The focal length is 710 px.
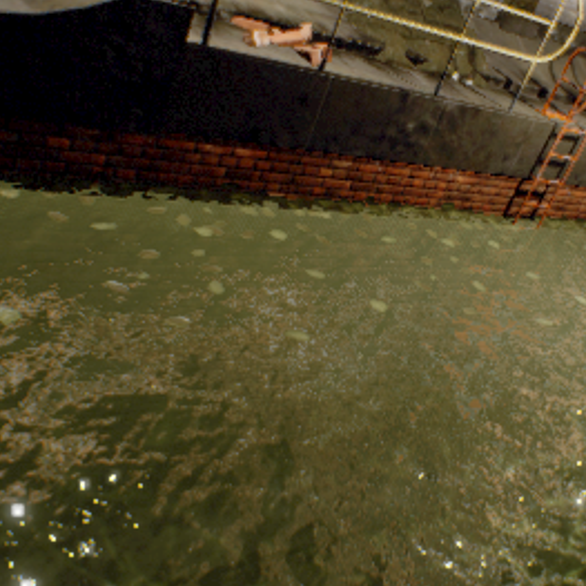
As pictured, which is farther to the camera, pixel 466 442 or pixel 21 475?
pixel 466 442

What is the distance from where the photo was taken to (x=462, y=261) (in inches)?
316

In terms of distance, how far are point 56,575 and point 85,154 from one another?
389 cm

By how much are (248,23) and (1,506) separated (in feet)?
15.9

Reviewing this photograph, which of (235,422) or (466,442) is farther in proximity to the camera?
(466,442)

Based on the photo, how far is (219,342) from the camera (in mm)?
7254

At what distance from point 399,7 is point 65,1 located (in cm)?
401

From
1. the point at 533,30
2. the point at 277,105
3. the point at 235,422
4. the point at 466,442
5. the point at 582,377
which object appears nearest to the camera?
the point at 277,105

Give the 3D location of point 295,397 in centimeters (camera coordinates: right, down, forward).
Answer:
(9, 116, 831)

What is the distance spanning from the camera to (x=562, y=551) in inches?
367

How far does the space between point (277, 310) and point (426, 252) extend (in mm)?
1757

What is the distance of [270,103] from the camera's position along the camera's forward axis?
568 centimetres

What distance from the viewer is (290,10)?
6.59m

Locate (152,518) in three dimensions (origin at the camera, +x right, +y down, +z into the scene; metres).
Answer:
(-1.31, 2.20, 7.61)

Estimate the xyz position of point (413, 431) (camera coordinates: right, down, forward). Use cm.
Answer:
(166, 181, 951)

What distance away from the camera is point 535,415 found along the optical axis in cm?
1062

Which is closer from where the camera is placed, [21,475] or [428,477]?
[21,475]

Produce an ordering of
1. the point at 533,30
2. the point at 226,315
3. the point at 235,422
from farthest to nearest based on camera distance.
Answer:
the point at 533,30 → the point at 235,422 → the point at 226,315

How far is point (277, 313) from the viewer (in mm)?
7327

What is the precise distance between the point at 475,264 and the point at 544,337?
247 centimetres

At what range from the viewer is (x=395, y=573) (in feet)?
27.2

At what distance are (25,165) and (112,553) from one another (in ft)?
12.7

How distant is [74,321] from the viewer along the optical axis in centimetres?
641
